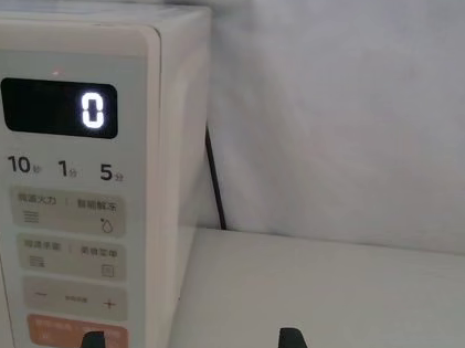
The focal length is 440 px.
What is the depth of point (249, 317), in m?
0.394
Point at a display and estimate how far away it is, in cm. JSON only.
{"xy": [42, 107], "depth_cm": 19.0}
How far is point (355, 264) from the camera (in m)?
0.472
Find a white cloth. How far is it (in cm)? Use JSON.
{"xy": [368, 85], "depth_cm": 43.1}
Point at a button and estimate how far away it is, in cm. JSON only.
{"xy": [52, 331], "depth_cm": 24.6}
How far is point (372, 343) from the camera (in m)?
0.369
